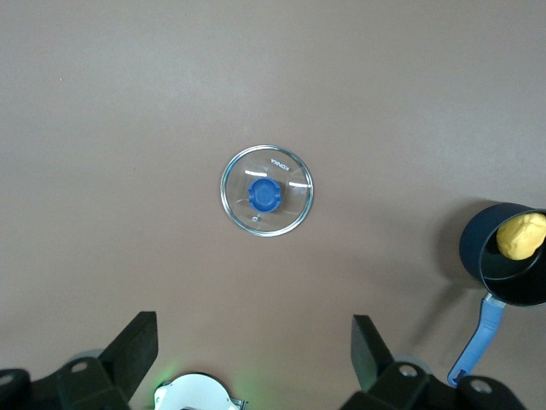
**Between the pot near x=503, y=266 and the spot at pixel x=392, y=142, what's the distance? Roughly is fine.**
320 mm.

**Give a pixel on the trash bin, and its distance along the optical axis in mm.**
Not in the image.

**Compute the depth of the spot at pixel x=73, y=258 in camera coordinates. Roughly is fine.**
671 mm.

